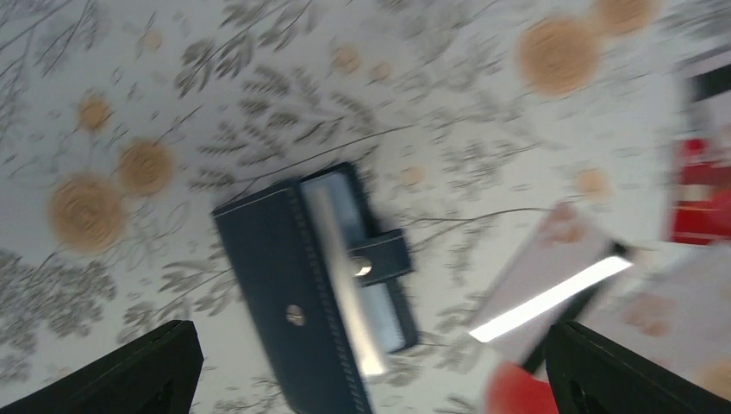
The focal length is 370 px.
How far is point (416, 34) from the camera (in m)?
0.187
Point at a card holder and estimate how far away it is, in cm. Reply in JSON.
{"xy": [303, 241], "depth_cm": 15.2}
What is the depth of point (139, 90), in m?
0.191
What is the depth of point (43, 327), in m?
0.204
